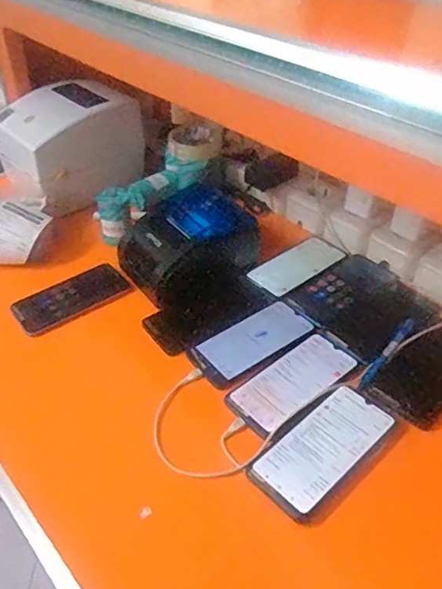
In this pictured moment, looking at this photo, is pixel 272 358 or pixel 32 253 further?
pixel 32 253

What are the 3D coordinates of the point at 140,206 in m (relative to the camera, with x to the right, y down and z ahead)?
(-0.136, -0.149, 0.909)

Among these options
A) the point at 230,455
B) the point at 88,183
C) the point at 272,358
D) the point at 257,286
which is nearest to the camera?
the point at 230,455

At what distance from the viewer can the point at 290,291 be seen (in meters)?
0.784

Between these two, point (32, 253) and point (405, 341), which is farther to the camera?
point (32, 253)

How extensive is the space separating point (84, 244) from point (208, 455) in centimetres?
41.9

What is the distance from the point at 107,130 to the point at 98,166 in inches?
2.85

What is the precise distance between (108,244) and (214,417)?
37.1 cm

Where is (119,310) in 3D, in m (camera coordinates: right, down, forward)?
(-0.144, 0.022, 0.763)

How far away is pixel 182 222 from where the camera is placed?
802 mm

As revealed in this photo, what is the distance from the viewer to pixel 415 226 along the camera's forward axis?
0.802 metres

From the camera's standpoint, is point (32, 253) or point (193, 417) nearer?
point (193, 417)

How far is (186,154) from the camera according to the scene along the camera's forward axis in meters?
0.968

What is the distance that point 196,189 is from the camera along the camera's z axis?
831 millimetres

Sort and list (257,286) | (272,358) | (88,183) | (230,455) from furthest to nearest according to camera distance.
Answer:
1. (88,183)
2. (257,286)
3. (272,358)
4. (230,455)

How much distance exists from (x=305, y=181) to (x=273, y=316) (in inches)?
11.04

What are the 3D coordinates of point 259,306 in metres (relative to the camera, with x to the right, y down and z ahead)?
(0.053, 0.016, 0.756)

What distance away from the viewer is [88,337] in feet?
2.426

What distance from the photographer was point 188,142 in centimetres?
97.1

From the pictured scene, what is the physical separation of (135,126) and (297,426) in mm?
608

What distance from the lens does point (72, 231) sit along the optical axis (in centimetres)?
86.1

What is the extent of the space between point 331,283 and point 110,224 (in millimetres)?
360

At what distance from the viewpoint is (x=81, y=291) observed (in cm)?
78.9
